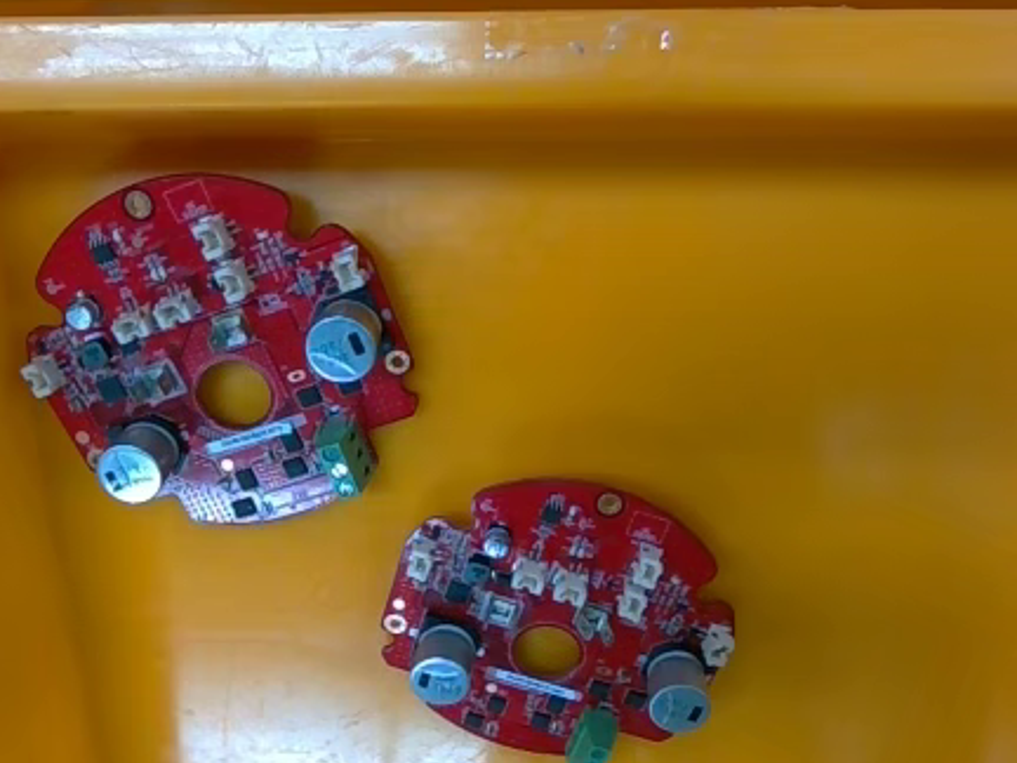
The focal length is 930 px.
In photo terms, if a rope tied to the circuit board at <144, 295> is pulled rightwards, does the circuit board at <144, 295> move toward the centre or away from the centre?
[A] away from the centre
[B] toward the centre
B
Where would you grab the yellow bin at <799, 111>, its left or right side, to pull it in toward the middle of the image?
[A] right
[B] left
B
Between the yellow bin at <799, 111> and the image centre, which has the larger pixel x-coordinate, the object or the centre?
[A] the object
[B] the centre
A
